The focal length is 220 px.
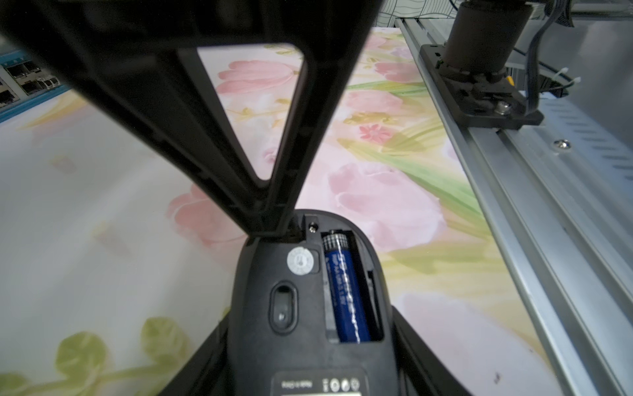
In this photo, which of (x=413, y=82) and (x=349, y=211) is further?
(x=413, y=82)

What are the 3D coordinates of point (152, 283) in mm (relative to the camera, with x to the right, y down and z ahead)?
(-79, 42, 110)

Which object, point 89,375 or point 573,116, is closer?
point 89,375

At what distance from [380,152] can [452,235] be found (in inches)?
3.05

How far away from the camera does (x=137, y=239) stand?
4.96 inches

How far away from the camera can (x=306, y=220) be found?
9.0 cm

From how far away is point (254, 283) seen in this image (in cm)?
7.3

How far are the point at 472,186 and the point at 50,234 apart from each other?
267 mm

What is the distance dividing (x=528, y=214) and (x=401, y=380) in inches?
5.48

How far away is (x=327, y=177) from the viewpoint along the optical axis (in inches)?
6.30

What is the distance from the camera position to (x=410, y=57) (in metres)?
0.323

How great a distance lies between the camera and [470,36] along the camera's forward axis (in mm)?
213

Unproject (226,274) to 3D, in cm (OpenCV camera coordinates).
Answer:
(-4.3, 3.9, 11.2)

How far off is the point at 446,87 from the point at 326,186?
177 mm

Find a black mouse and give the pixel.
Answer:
(300, 309)

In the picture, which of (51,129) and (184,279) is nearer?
(184,279)

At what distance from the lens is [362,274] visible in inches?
3.12

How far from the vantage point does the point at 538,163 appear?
0.547 ft
